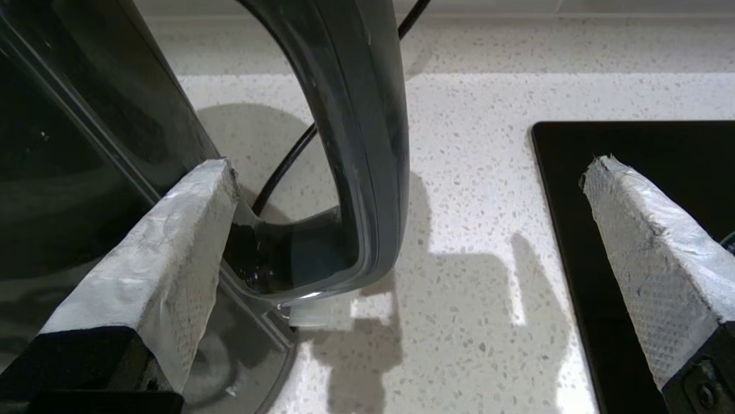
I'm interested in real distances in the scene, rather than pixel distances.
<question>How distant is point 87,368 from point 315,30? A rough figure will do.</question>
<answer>Approximately 3 inches</answer>
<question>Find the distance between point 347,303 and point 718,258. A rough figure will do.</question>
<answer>Approximately 8 inches</answer>
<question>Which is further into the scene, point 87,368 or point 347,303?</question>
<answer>Point 347,303</answer>
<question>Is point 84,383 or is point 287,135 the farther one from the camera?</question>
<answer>Point 287,135</answer>
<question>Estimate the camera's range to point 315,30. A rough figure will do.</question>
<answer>Approximately 3 inches</answer>
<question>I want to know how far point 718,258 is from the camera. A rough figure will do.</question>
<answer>Approximately 3 inches</answer>
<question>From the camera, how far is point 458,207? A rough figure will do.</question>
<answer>Approximately 12 inches</answer>
